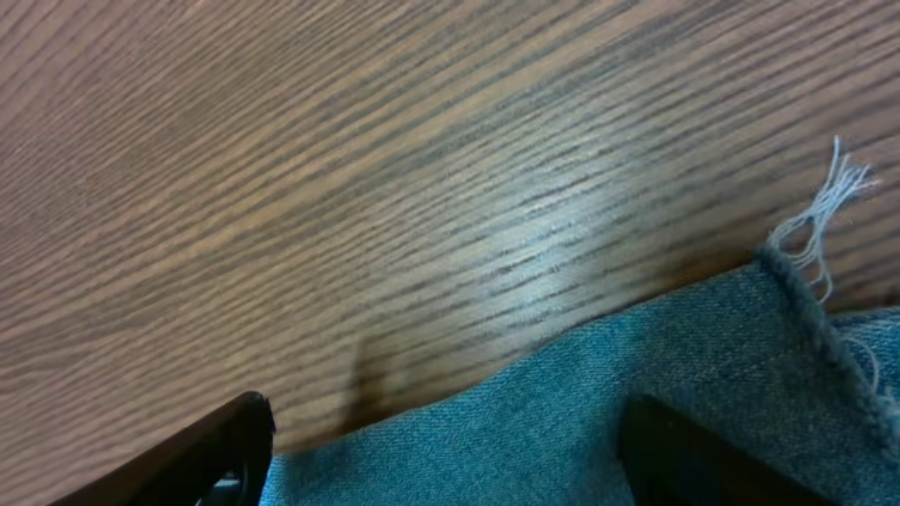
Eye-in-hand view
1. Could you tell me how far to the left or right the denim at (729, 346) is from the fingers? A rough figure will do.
2 inches right.
